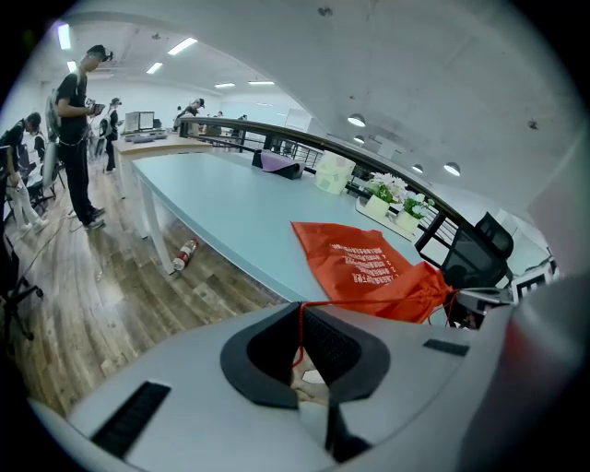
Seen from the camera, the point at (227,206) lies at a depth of 11.3 in.
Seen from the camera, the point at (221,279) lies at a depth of 34.8 in.
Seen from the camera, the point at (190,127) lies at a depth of 51.3 in.
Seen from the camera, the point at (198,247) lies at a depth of 40.0 in.
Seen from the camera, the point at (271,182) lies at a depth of 20.1 in.
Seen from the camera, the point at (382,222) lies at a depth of 21.6 in.
